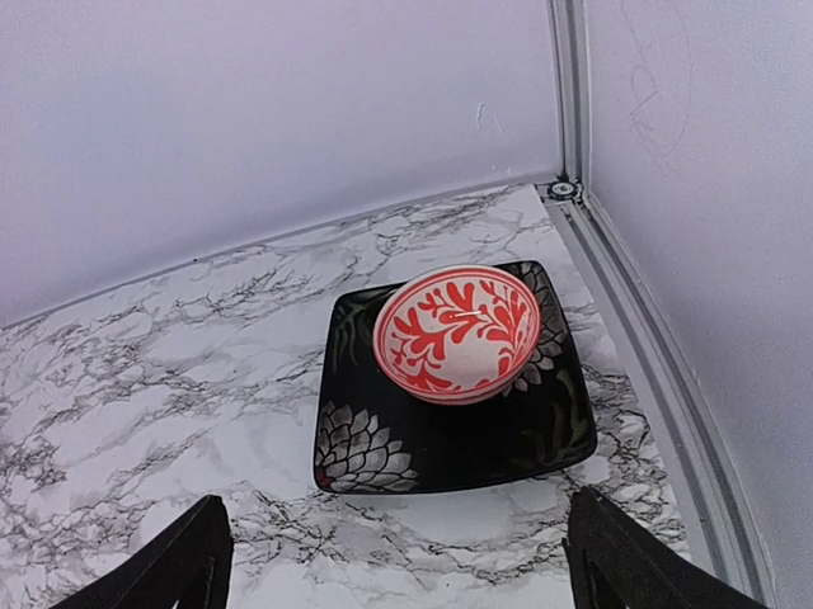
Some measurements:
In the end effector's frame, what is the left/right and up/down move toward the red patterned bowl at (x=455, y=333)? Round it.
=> The gripper should go 5 centimeters to the right and 8 centimeters down.
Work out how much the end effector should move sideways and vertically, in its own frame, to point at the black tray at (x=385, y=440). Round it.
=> The in-plane displacement from the gripper axis to the black tray at (x=385, y=440) amounts to 1 centimeter to the left and 14 centimeters down.
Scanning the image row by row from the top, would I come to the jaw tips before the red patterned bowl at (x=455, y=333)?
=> No.
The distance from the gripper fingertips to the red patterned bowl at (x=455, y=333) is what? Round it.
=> 25 centimeters, roughly.
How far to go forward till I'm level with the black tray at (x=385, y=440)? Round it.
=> Close to 17 centimeters.
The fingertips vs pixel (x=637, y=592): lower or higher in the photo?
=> The fingertips are higher in the photo.
